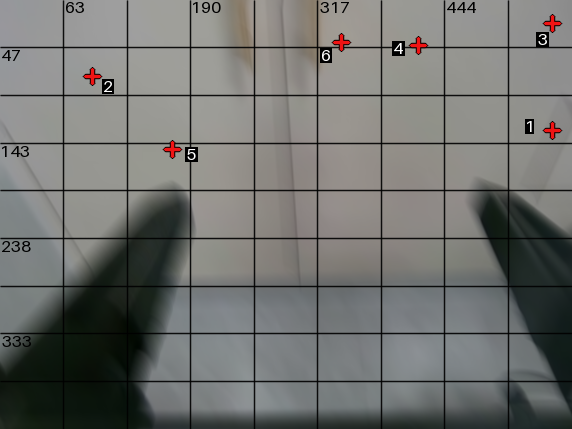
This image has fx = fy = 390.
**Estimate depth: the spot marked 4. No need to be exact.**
Looking through the camera, the spot marked 4 is about 426 mm away.

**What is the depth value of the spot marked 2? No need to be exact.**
The camera depth at the spot marked 2 is 475 mm.

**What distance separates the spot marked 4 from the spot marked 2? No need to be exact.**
The estimated distance from the spot marked 2 to the spot marked 4 is 382 mm.

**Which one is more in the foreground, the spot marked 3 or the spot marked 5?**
Weighing the spot marked 3 against the spot marked 5 for camera distance, the nearer is the spot marked 3.

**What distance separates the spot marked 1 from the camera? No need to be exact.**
The spot marked 1 lies at roughly 487 mm from the camera.

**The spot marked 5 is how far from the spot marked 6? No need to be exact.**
As the crow flies, the spot marked 6 to the spot marked 5 is 267 mm.

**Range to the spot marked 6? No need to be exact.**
The spot marked 6 lies at roughly 428 mm from the camera.

